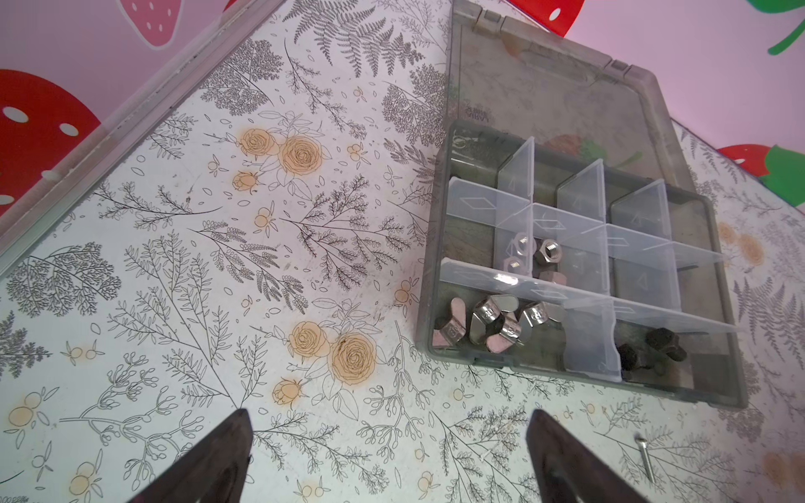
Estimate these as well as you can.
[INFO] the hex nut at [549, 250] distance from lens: 29 cm
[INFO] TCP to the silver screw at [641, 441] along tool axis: 10 cm
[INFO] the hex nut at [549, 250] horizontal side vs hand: right
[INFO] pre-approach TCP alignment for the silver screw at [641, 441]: right: 23 cm, down: 17 cm
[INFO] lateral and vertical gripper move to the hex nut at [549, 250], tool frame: right: 16 cm, down: 3 cm
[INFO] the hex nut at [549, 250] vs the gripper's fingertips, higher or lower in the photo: higher
